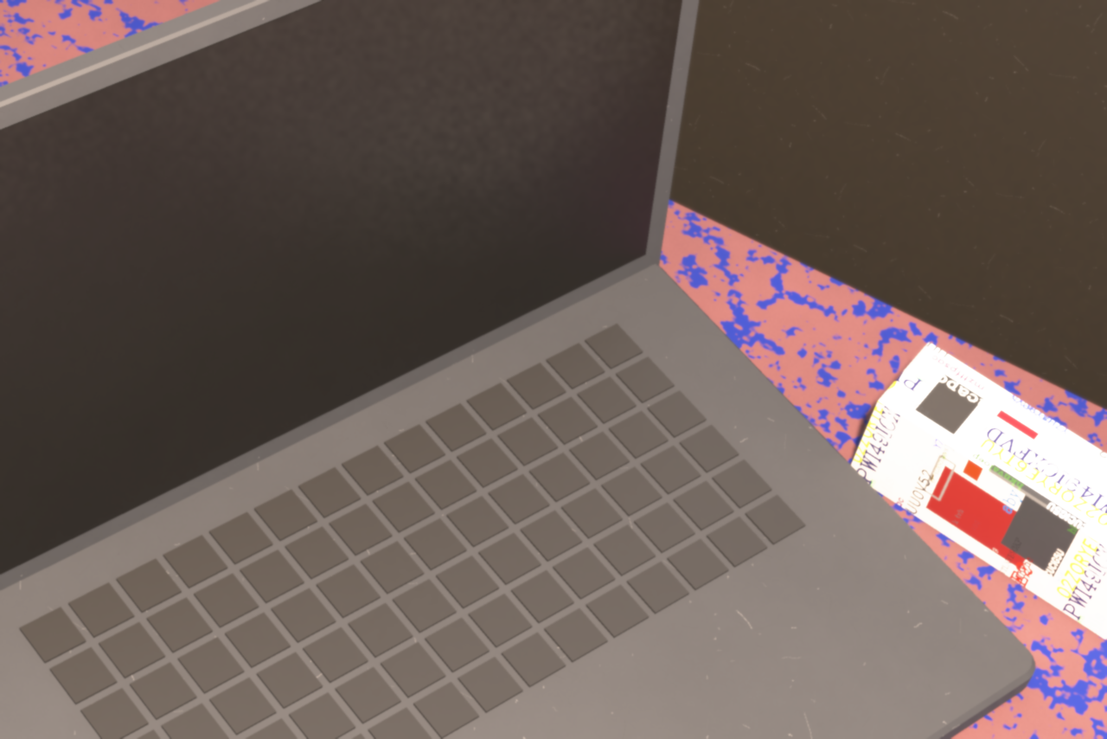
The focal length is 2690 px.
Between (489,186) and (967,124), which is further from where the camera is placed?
(967,124)

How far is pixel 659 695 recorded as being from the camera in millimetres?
929

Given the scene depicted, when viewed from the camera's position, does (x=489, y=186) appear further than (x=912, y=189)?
No

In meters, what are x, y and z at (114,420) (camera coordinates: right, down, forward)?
(-0.146, 0.017, 0.895)

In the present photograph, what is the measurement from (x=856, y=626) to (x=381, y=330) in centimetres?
20.0

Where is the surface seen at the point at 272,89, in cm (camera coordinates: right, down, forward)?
(-8.8, -8.8, 84.7)

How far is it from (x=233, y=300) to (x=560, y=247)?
6.12 inches

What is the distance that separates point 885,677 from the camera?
0.95 metres

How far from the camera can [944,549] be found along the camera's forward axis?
100.6 centimetres

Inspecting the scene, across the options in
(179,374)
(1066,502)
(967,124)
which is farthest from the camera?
(967,124)

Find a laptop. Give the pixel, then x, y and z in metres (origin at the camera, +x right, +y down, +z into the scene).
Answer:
(419, 408), at (-0.049, 0.014, 0.991)

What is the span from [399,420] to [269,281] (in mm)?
102

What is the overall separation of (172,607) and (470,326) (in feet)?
0.53

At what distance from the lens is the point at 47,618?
2.970 feet

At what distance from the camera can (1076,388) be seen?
143.6 cm

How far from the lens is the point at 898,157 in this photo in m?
1.38

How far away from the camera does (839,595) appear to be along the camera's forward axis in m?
0.97

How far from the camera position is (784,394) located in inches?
40.98
